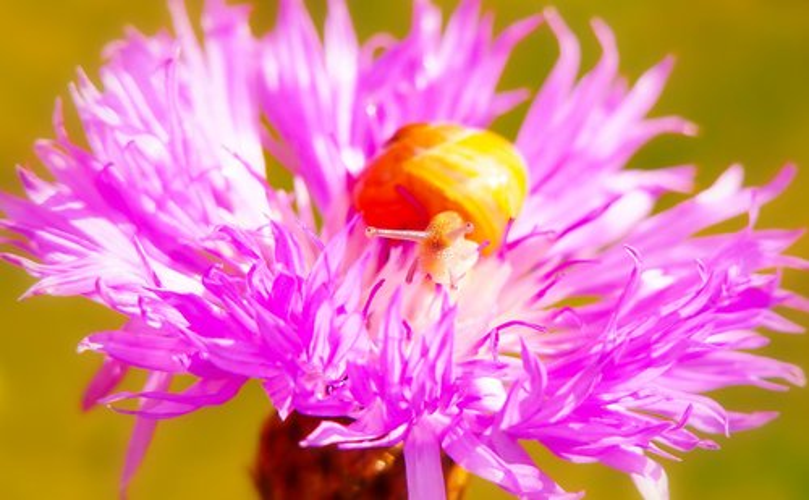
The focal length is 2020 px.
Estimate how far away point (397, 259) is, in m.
0.15
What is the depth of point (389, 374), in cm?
13.1
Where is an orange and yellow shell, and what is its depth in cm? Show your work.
Position in the image: (444, 180)
Opposite edges: (356, 182), (526, 180)
Span in the image = √((526 − 356)² + (182 − 180)²) = 170 px
Real span ≈ 1.2 cm
Depth = focal length × real span / span in the image = 2020 × 1.2 / 170 = 14.3 cm
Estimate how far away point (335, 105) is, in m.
0.17
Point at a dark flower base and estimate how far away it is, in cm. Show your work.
Position in the image: (334, 468)
Opposite edges: (258, 457), (465, 487)
Span in the image = √((465 − 258)² + (487 − 457)²) = 209 px
Real span ≈ 1.5 cm
Depth = focal length × real span / span in the image = 2020 × 1.5 / 209 = 14.5 cm
